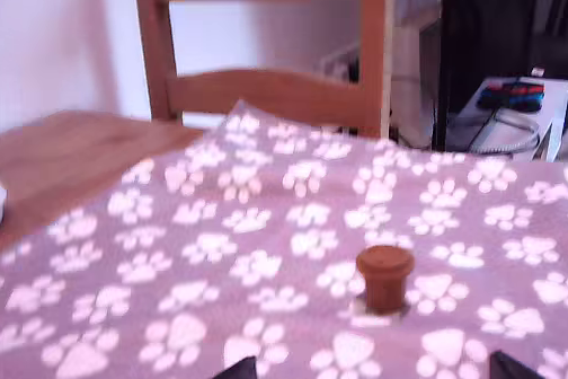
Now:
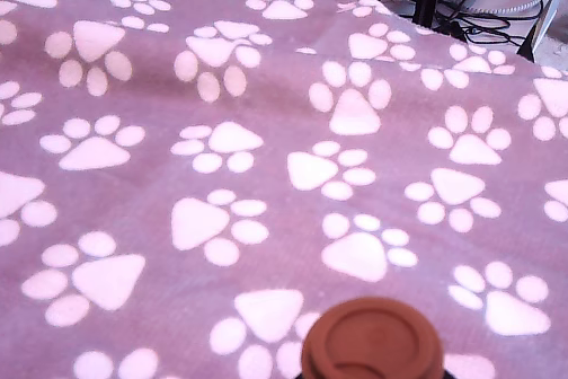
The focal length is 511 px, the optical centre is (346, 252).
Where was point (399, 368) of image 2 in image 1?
[396, 252]
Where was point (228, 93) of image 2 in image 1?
[310, 190]
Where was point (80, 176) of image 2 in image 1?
[244, 233]
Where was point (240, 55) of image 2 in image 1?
[315, 173]
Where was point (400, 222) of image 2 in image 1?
[405, 233]
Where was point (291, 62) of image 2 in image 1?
[341, 172]
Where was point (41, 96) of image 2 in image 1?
[216, 205]
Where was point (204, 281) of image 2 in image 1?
[310, 263]
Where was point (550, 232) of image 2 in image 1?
[486, 229]
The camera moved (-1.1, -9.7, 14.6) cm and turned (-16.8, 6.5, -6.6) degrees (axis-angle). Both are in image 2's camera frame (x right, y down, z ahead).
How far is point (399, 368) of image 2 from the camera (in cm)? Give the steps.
Same point in image 1: (396, 252)
Lens distortion: small
Without the rotation = (396, 252) rotated by (16.8, -6.5, 6.6) degrees = (347, 101)
Disparity in y = 101 − 368 = -267 px
Pixels from centre = 101 − 252 = -151 px
Depth = (focal length × move down − pixels from centre × move ahead) / disparity = (511 × (-9.7) − (-151) × 14.6) / (-267) = (-4956.7 − (-2204.6)) / (-267) = -2752.1 / (-267) = 10.3 cm
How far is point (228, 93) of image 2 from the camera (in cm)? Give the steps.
Same point in image 1: (310, 190)
Lens distortion: small
Without the rotation = (310, 190) rotated by (16.8, -6.5, 6.6) degrees = (262, 18)
Disparity in y = 18 − 93 = -75 px
Pixels from centre = 18 − 252 = -234 px
Depth = (focal length × move down − pixels from centre × move ahead) / disparity = (511 × (-9.7) − (-234) × 14.6) / (-75) = (-4956.7 − (-3416.4)) / (-75) = -1540.3 / (-75) = 20.5 cm
